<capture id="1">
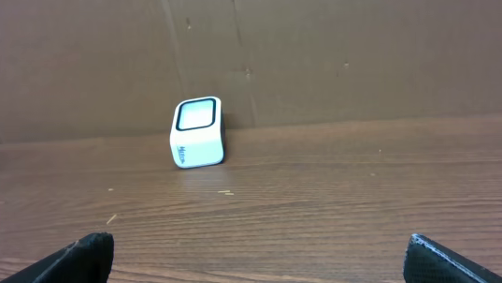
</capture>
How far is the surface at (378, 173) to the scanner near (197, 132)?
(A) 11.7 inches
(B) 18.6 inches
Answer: A
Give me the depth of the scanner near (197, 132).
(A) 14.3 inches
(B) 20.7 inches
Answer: B
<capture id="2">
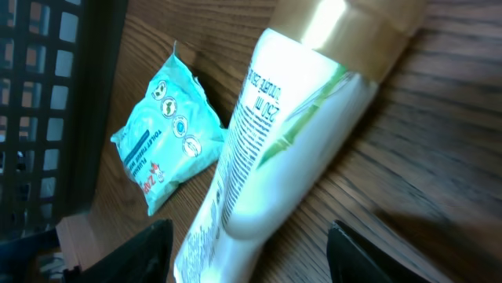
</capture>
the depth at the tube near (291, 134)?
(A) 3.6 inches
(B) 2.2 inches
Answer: A
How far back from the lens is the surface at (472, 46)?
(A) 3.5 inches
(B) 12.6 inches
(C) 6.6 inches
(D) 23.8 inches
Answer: A
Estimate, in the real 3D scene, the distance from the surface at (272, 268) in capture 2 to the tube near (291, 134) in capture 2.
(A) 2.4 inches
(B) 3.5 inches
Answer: B
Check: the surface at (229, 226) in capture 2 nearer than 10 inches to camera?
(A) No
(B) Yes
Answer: B
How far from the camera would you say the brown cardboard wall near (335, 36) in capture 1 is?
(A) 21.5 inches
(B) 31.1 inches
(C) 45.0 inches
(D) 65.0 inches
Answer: A
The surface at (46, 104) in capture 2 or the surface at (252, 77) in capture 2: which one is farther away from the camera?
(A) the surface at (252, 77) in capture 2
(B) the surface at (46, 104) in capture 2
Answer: B
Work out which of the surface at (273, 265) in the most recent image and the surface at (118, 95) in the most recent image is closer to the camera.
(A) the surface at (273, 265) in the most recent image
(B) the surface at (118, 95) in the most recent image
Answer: A
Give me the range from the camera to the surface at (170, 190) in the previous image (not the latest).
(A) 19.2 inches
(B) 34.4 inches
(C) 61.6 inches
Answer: A
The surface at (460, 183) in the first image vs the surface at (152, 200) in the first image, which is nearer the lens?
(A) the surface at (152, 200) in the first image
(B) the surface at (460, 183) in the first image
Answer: B
